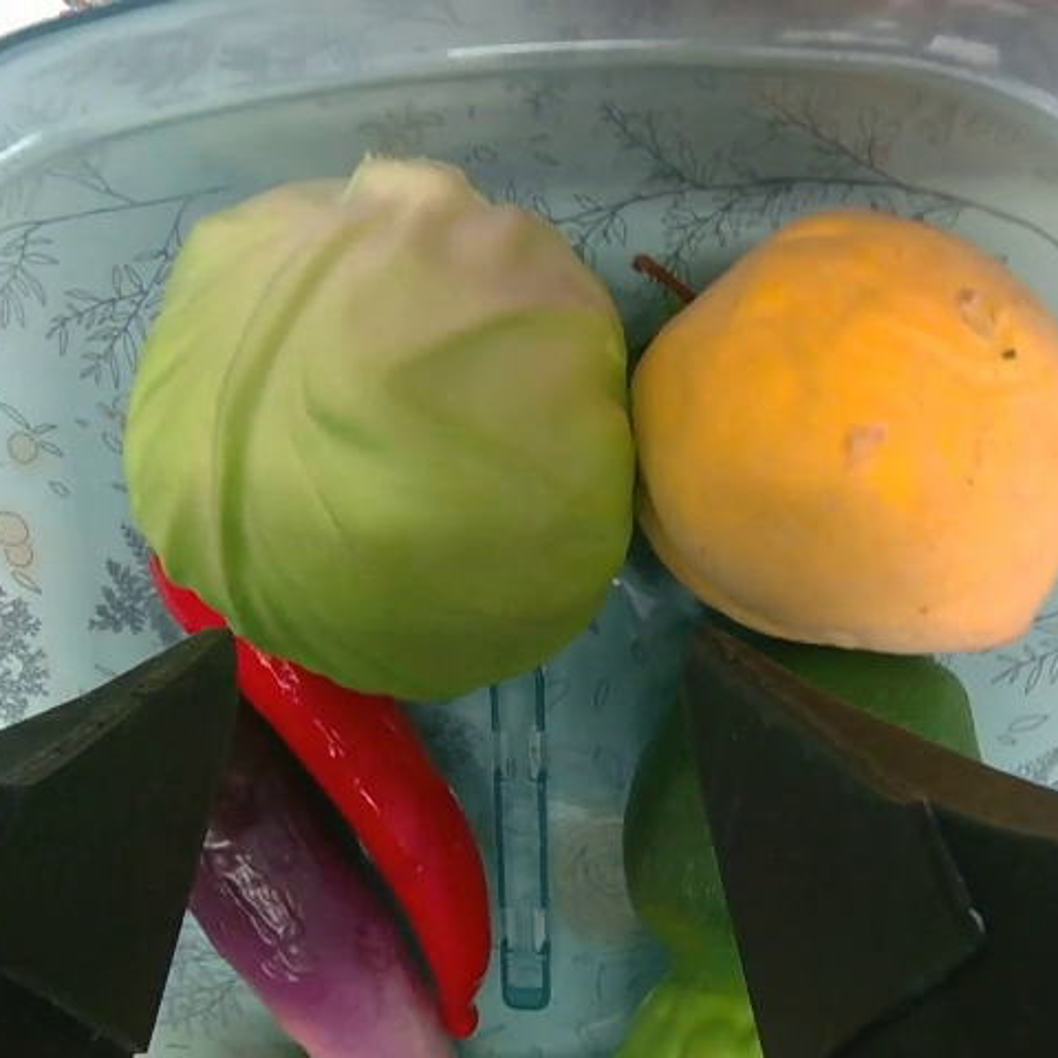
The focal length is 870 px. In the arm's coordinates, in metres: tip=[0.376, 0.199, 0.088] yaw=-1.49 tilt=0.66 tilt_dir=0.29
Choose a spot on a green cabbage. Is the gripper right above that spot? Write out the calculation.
Green cabbage: at (380, 446)
Spot straight below the gripper: (457, 649)
Gap right in the picture ≈ -0.008 m
Gap up in the picture ≈ 0.037 m
Picture right, in the arm's axes = (cos(yaw), sin(yaw)) = (cos(-1.49), sin(-1.49)) = (0.081, -0.997)
Picture up, in the arm's axes = (-sin(yaw), cos(yaw)) = (0.997, 0.081)
Move = gap right × picture right + gap up × picture up = -0.008 × (0.081, -0.997) + 0.037 × (0.997, 0.081) = (0.036, 0.011) m
Goal = tip + move = (0.376, 0.199) + (0.036, 0.011) = (0.412, 0.210) m
Length of the move = √(0.036² + 0.011²) = 0.038 m
Lined up (within 0.02 m)? 0.038 ≥ 0.02, so no
